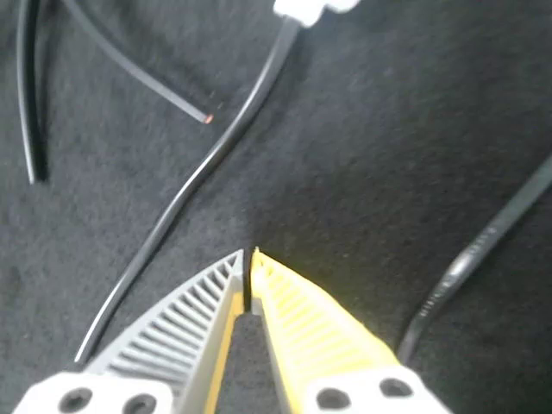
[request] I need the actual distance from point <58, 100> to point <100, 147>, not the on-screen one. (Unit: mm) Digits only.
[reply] 20
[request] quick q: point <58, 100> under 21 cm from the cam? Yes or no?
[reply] yes
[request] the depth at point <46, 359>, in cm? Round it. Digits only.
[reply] 14
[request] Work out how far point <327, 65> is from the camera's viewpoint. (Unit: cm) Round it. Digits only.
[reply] 11
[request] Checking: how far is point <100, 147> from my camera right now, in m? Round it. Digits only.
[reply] 0.13
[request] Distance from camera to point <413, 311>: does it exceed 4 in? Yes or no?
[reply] yes
